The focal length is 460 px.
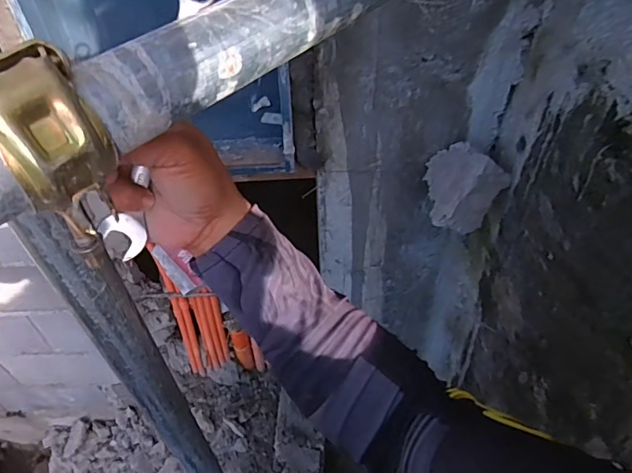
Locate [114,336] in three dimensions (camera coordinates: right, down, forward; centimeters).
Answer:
(-17.0, 8.4, 37.5)

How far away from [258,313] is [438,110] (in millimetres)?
555

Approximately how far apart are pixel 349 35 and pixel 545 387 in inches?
23.33

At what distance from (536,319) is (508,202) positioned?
0.196m

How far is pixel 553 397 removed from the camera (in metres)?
0.669

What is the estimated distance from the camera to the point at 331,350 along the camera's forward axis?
0.344 m

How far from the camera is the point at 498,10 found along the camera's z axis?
63.9 centimetres

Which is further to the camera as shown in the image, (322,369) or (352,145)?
(352,145)

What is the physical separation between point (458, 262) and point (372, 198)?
0.250 meters

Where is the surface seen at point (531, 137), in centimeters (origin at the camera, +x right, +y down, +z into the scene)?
(31.2, -14.6, 68.8)

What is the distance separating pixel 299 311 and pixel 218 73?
179 mm

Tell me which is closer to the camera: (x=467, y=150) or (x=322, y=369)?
(x=322, y=369)

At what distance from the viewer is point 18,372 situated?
1371mm

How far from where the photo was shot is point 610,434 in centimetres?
54.3

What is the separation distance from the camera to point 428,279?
1095 millimetres

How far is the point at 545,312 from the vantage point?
68.7 centimetres

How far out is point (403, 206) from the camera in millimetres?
920

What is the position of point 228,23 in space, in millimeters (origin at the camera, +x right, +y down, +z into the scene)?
(-47, -113, 239)

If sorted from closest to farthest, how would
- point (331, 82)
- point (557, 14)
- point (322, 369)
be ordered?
1. point (322, 369)
2. point (557, 14)
3. point (331, 82)

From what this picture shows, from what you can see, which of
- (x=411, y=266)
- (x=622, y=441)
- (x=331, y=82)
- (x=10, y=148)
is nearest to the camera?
(x=10, y=148)

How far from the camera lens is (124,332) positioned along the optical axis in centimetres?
37.8

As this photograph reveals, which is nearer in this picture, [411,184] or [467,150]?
[467,150]

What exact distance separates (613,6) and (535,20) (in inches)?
4.52
